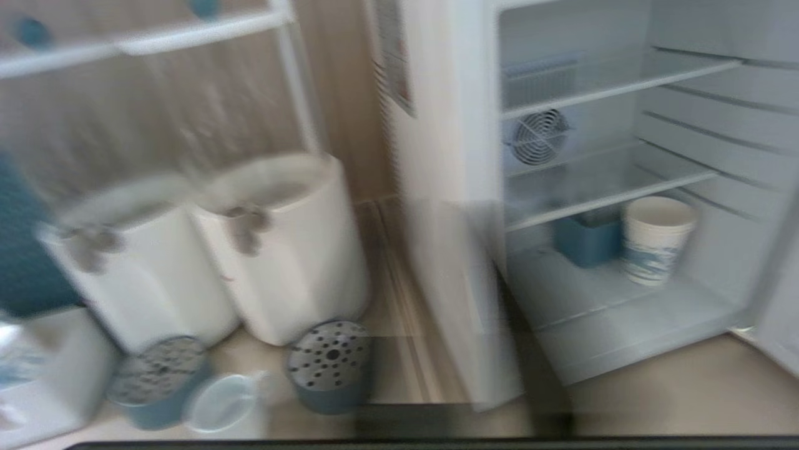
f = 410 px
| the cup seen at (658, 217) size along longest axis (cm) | 12 |
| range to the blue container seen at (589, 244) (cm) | 54 |
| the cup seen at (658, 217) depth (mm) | 507 |
